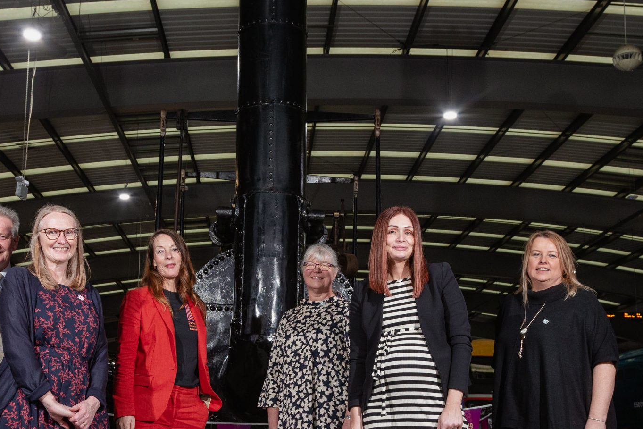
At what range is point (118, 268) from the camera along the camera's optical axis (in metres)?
24.0

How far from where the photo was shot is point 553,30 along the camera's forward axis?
13076 mm

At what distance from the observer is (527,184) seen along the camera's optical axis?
19548 millimetres

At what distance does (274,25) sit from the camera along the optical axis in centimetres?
542

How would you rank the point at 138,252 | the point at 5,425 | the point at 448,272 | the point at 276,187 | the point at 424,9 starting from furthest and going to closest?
the point at 138,252, the point at 424,9, the point at 276,187, the point at 448,272, the point at 5,425

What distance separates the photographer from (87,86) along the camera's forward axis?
527 inches

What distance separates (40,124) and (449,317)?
1367cm

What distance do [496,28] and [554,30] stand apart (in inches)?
38.1

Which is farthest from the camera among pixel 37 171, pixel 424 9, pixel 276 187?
pixel 37 171

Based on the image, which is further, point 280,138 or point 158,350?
point 280,138

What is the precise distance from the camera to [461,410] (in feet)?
9.07

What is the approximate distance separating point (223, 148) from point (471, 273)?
1116cm

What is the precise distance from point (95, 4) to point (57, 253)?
10.1 metres

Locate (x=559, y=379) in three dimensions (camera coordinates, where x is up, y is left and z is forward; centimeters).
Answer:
(-70, -100, 306)

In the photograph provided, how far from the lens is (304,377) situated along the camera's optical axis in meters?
3.48

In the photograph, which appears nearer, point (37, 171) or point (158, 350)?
point (158, 350)

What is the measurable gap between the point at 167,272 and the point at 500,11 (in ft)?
34.2

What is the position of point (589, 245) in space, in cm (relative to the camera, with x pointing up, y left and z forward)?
(-104, -852, 2372)

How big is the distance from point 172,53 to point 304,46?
338 inches

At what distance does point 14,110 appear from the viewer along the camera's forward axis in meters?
13.0

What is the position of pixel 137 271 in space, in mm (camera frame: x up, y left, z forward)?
(-1874, 6089, 23430)

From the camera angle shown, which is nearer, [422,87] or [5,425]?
[5,425]

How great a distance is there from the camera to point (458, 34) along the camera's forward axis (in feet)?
43.6
